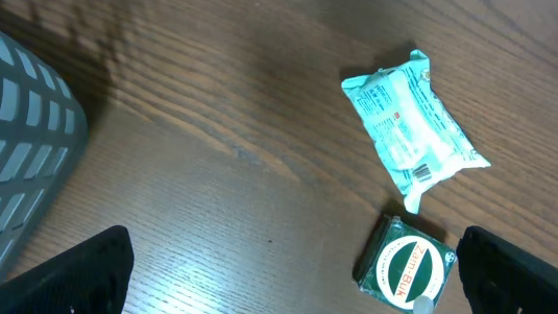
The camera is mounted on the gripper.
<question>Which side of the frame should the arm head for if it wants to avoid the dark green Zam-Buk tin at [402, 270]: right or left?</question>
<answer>left</answer>
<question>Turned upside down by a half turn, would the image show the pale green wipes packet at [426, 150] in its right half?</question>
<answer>no</answer>
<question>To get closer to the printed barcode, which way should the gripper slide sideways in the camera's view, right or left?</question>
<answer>right</answer>
